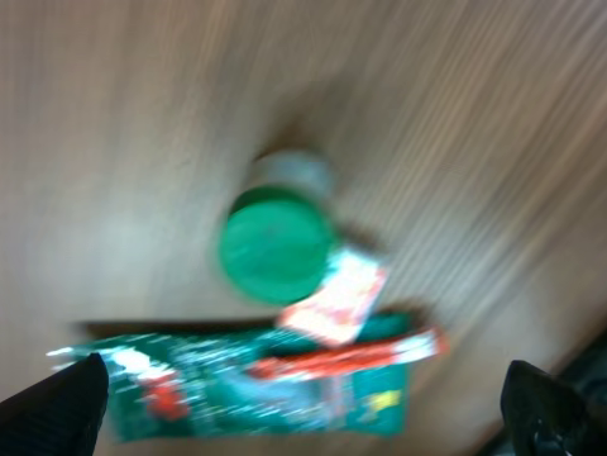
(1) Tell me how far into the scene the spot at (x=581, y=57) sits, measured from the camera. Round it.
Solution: 9 in
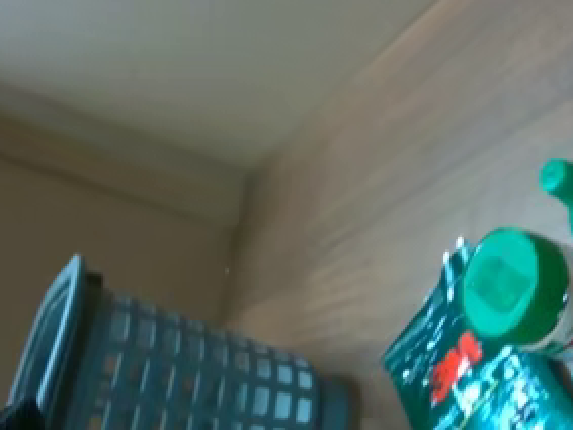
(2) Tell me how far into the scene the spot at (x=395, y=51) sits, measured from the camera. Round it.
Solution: 30 in
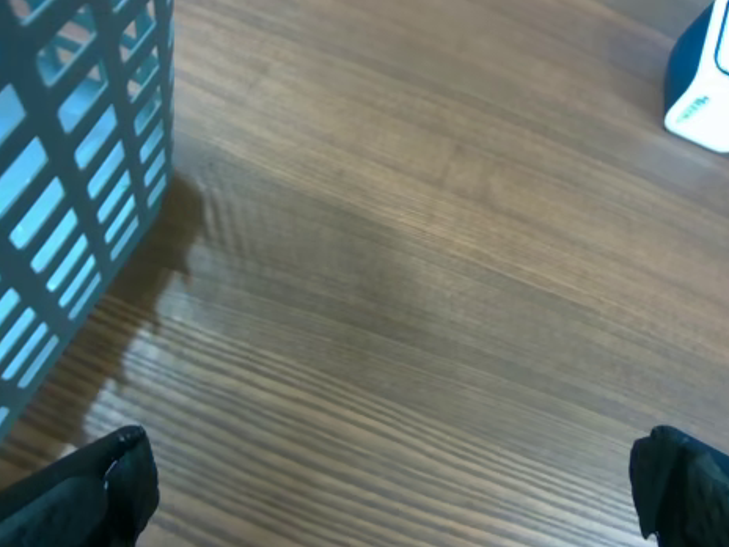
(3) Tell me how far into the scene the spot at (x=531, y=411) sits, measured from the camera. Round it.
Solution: 13 in
